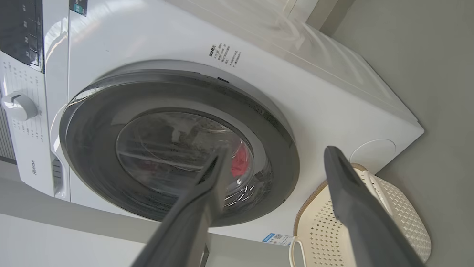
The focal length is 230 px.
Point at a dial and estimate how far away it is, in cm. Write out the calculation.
Position in the image: (20, 105)
Opposite edges: (13, 93), (26, 119)
Span in the image = √((26 - 13)² + (119 - 93)²) = 29 px
True span ≈ 5.3 cm
Distance = focal length × true span / span in the image = 230 × 5.3 / 29 = 42.0 cm
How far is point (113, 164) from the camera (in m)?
0.513
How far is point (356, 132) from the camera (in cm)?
51.4
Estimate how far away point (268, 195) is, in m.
0.586
